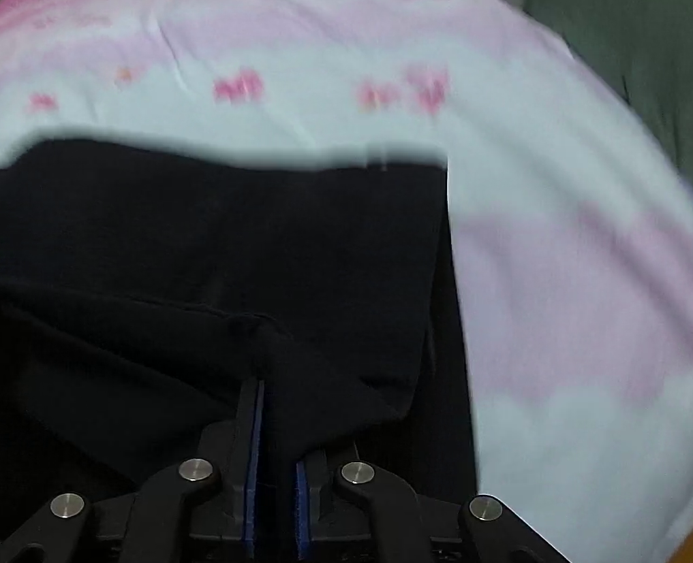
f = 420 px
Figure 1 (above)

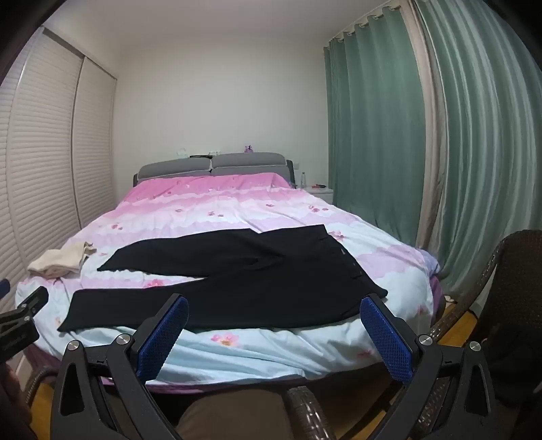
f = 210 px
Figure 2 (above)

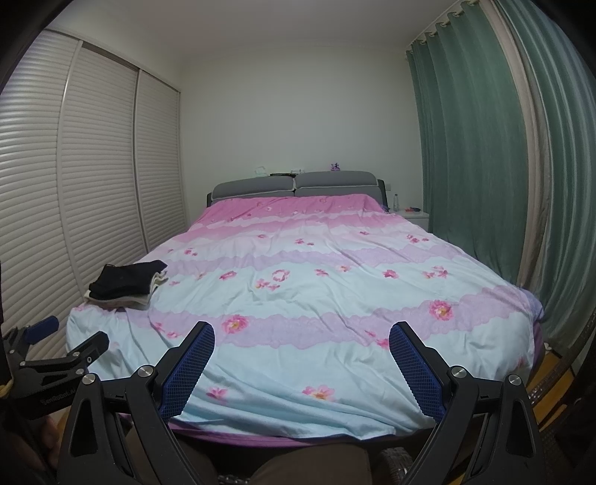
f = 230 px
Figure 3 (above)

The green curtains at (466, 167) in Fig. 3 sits 1.547 meters from the camera.
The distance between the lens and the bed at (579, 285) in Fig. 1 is 0.255 meters.
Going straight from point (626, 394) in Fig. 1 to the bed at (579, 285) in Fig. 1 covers 0.080 meters.
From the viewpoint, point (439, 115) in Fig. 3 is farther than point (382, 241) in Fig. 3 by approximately 0.738 meters.
